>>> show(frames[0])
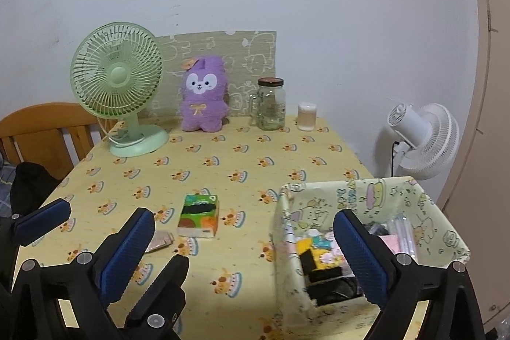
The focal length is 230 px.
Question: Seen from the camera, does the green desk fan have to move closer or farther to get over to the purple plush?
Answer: Farther

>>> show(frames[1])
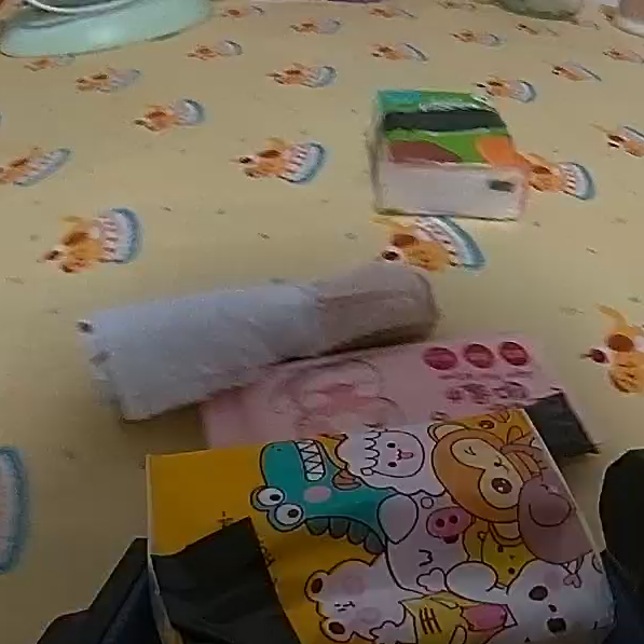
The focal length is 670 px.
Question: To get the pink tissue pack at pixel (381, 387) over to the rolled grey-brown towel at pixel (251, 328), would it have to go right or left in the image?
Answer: Left

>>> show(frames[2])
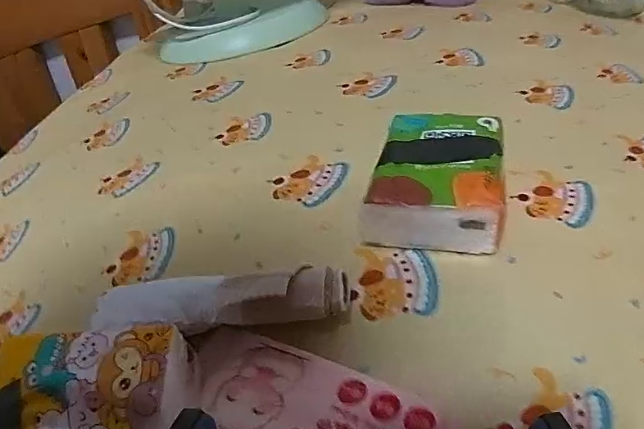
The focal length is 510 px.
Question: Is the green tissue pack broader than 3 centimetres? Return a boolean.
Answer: True

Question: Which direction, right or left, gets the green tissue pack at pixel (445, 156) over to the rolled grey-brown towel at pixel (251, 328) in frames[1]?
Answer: Left

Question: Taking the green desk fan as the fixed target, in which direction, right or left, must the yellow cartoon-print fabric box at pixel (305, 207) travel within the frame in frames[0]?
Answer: Left

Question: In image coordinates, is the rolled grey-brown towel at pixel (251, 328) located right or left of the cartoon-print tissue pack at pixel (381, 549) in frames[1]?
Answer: Left

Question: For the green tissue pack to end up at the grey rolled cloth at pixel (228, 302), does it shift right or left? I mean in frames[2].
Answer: Left

